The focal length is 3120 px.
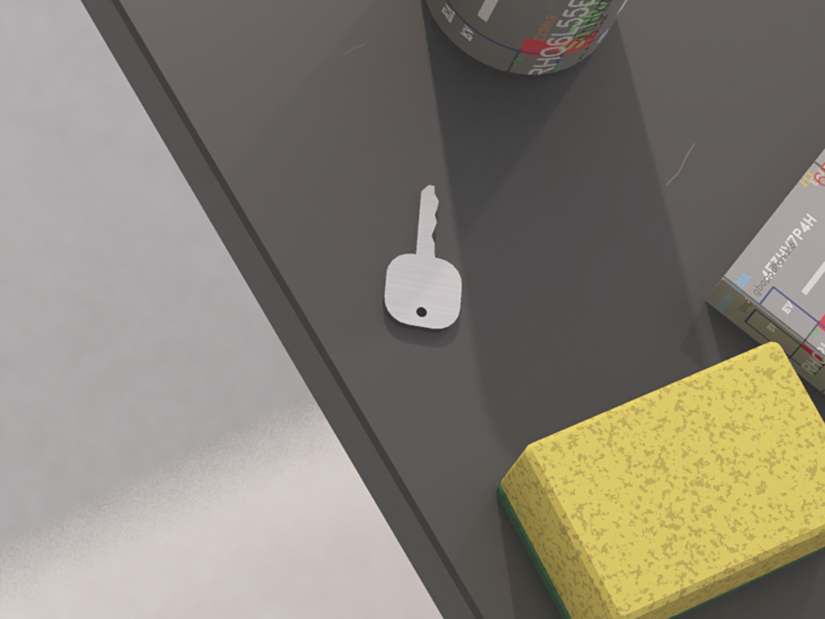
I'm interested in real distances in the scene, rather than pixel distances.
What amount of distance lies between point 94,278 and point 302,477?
0.162 m

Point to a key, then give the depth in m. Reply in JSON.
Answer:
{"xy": [423, 279], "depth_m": 1.096}

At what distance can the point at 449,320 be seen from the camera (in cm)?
109.2

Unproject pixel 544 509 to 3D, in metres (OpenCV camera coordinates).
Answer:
(0.044, 0.067, 1.042)

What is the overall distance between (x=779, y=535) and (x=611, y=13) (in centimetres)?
20.1

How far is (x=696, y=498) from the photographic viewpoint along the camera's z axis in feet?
3.430

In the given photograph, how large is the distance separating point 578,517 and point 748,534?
5.9cm

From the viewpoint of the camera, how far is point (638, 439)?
1049mm

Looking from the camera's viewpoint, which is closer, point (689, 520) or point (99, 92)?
point (689, 520)

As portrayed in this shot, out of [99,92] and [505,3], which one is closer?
[505,3]

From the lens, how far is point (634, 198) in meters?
1.134

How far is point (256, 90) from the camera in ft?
3.656

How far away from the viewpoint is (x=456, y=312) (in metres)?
1.094

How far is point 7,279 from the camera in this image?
173.8cm

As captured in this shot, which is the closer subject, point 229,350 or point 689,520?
point 689,520

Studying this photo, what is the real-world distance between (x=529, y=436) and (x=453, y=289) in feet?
0.193

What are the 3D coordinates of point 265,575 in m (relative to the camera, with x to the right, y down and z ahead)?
(-0.081, 0.146, 1.705)

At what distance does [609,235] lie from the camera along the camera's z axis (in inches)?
44.29
